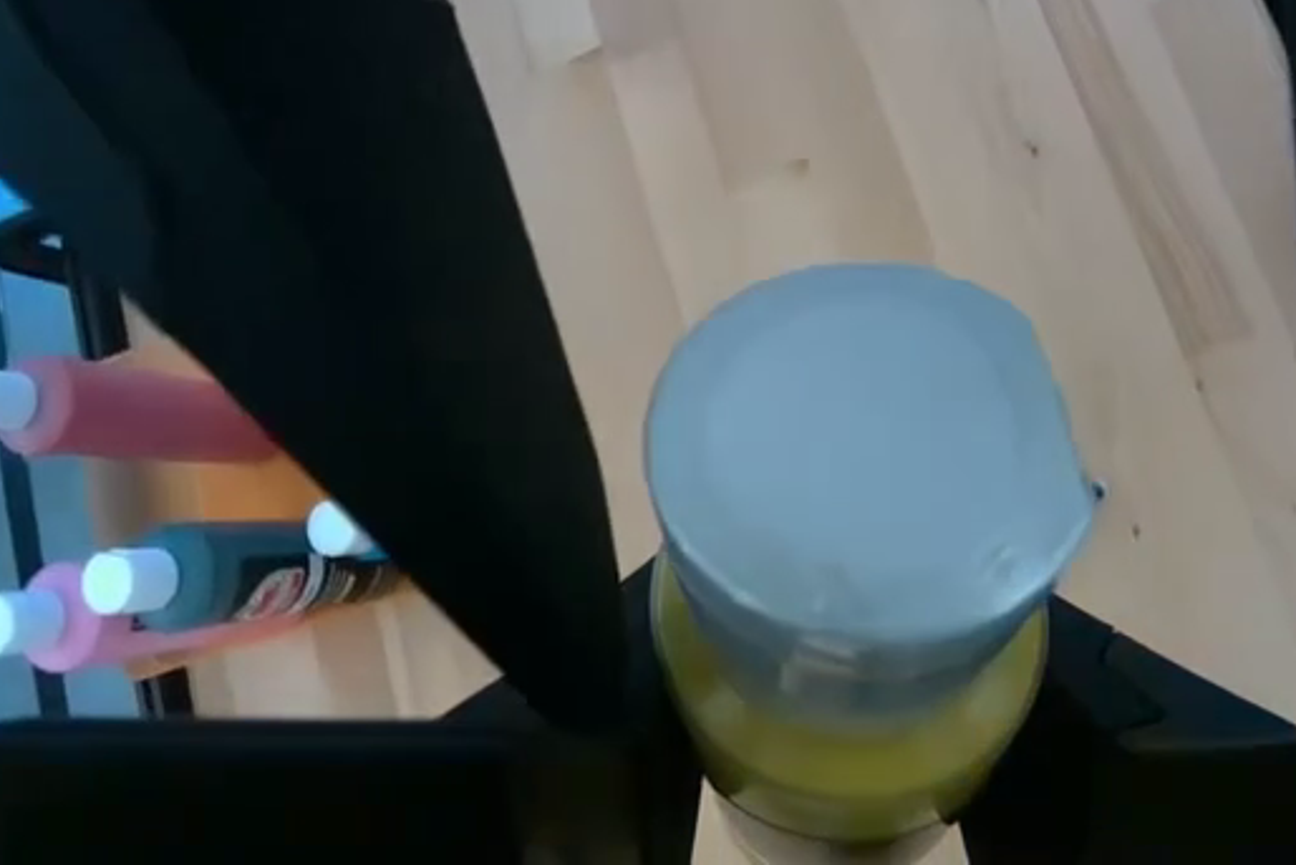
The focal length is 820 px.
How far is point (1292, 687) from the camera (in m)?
0.370
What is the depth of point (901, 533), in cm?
4.8
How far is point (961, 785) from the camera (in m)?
0.069
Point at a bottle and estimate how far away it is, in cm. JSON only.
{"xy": [64, 407], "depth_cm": 38.9}
